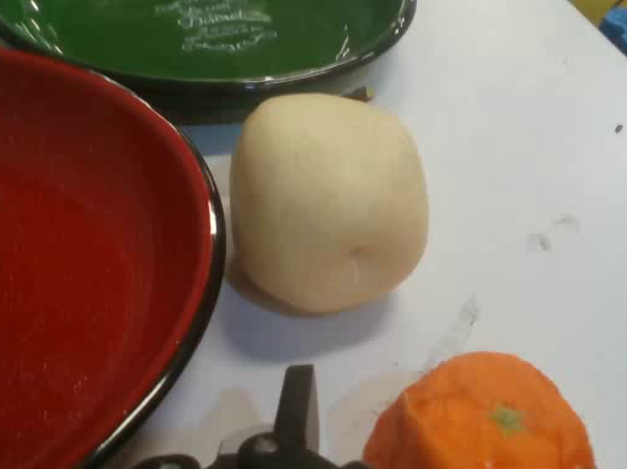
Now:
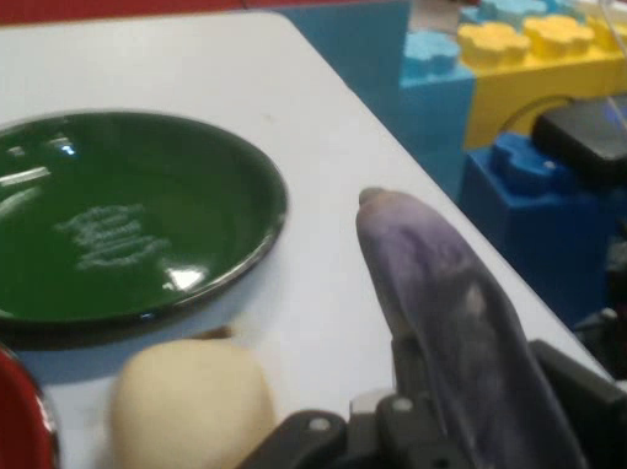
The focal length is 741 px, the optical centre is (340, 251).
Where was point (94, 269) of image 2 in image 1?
[198, 52]
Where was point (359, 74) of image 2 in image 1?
out of view
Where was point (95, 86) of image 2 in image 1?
out of view
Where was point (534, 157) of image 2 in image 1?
out of view
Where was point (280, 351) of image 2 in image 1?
hidden
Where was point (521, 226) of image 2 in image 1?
out of view
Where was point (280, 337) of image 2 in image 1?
hidden
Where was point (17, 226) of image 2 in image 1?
[116, 3]
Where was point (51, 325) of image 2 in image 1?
[161, 84]
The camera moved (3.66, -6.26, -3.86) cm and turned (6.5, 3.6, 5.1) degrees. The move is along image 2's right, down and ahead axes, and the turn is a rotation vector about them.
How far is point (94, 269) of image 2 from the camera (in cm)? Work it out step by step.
Same point in image 1: (198, 52)
Lens distortion: small
Without the rotation = (198, 52) rotated by (-6.5, -3.6, -5.1) degrees = (140, 153)
Parallax in y = 153 − 269 = -116 px
Pixels from centre = 153 − 251 = -98 px
Depth = (focal length × move down − pixels from centre × move ahead) / parallax = (741 × (-6.26) − (-98) × (-3.86)) / (-116) = (-4638.66 − 378.28) / (-116) = -5016.94 / (-116) = 43.2 cm
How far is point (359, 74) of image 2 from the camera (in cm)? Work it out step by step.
Same point in image 1: out of view, so can't triangulate
Depth by eye ≈ 120.5 cm
